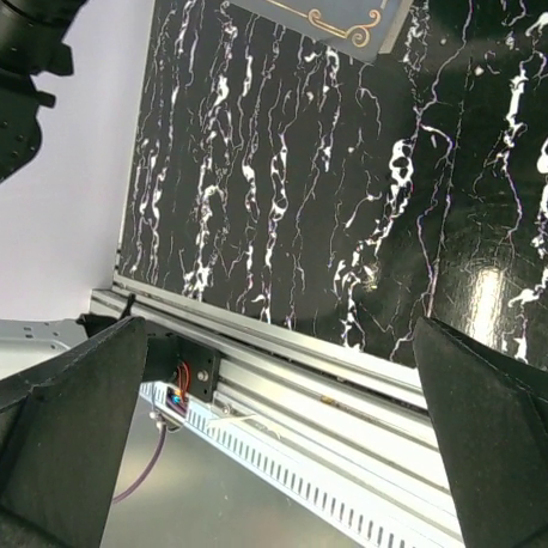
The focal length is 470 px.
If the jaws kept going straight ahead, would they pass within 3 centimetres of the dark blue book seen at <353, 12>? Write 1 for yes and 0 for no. 0
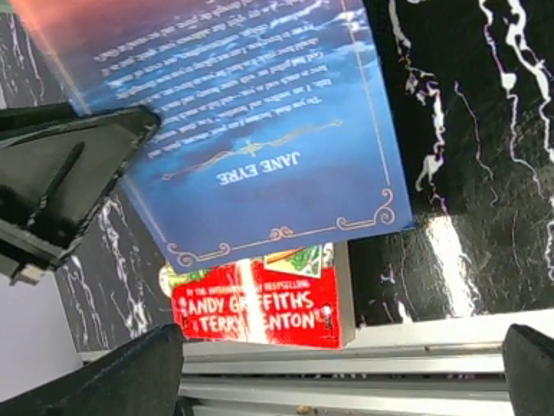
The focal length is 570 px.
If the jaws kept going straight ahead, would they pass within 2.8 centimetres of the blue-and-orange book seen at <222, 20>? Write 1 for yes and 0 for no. 0
